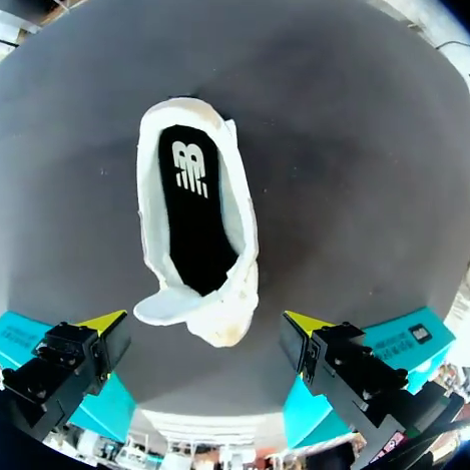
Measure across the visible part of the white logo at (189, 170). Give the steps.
Real size ≈ 4.6 cm
Opposite edges: (186, 145), (193, 192)
Size in pixels = sqrt((193 - 186)^2 + (192 - 145)^2) = 48 px
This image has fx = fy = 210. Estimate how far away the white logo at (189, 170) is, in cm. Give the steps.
Distance from the camera = focal length * real size / size in pixels = 210 * 4.6 / 48 = 20.1 cm
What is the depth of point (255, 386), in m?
0.360
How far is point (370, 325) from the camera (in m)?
0.293
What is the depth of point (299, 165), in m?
0.226
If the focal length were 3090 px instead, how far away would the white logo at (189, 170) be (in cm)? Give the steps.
Distance from the camera = focal length * real size / size in pixels = 3090 * 4.6 / 48 = 296.1 cm
